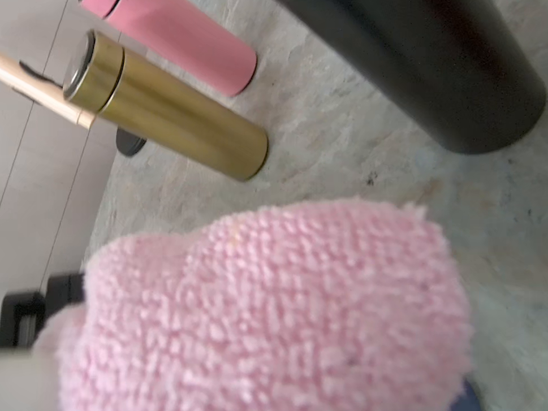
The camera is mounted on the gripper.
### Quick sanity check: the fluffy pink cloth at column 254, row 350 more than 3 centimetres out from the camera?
Yes

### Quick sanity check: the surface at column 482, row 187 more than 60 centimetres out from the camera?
No

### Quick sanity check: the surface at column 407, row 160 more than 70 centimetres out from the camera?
No

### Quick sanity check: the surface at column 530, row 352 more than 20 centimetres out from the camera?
Yes

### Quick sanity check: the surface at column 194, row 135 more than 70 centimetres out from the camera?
No

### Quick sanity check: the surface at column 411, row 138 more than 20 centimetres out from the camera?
Yes

